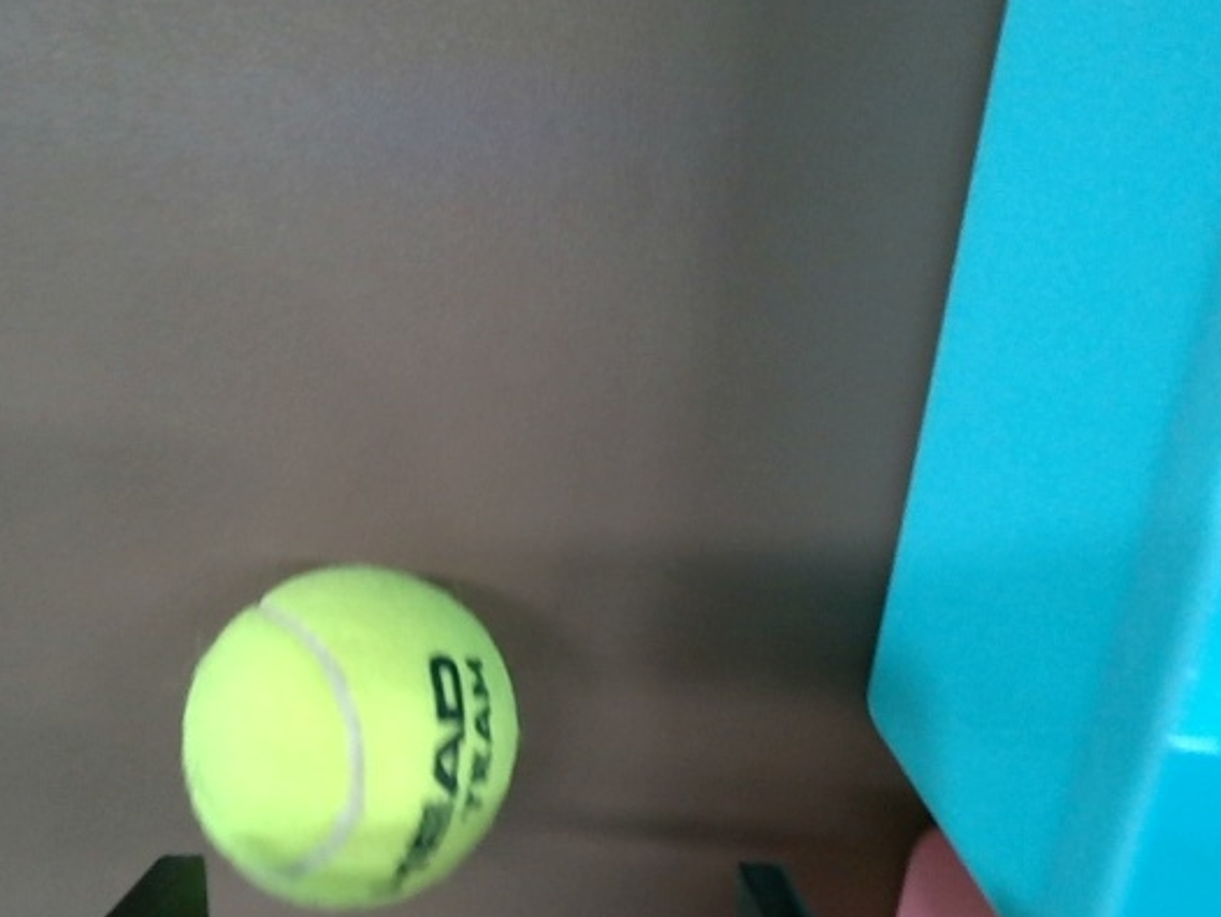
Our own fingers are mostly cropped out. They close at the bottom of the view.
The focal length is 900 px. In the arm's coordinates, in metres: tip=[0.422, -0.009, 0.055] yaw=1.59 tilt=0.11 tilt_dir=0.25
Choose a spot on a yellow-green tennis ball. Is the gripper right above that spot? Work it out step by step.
Yellow-green tennis ball: pixel (349, 748)
Going straight down, the gripper lands at: (479, 855)
Error right in the picture ≈ -0.021 m
Error up in the picture ≈ 0.028 m
Picture right, in the arm's axes = (cos(yaw), sin(yaw)) = (cos(1.59), sin(1.59)) = (-0.019, 1.000)
Picture up, in the arm's axes = (-sin(yaw), cos(yaw)) = (-1.000, -0.019)
Move = error right × picture right + error up × picture up = -0.021 × (-0.019, 1.000) + 0.028 × (-1.000, -0.019) = (-0.028, -0.022) m
New position = tip + move = (0.422, -0.009) + (-0.028, -0.022) = (0.394, -0.031) m
Length of the move = √((-0.028)² + (-0.022)²) = 0.036 m
Lined up (within 0.02 m)? 0.036 ≥ 0.02, so no
